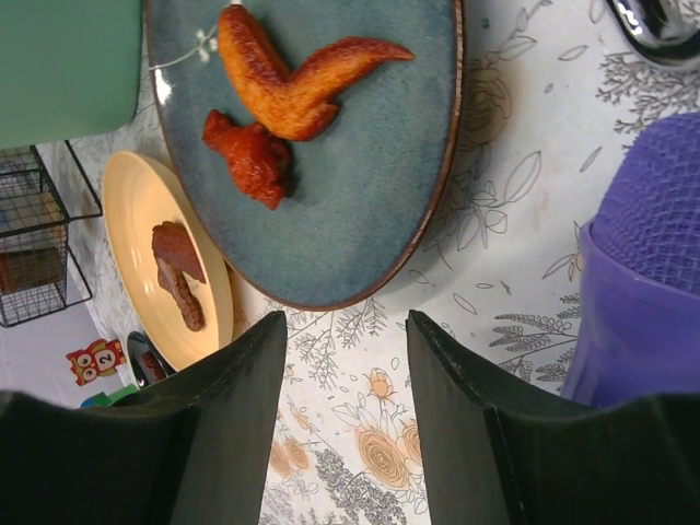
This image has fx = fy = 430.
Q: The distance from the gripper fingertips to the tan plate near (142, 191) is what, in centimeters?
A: Something like 30.4 centimetres.
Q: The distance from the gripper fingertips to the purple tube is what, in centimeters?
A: Something like 8.5 centimetres.
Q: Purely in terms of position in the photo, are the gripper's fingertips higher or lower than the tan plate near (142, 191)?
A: The gripper's fingertips are lower in the photo.
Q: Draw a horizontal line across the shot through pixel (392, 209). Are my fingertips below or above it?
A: In the shot, the fingertips are below pixel (392, 209).
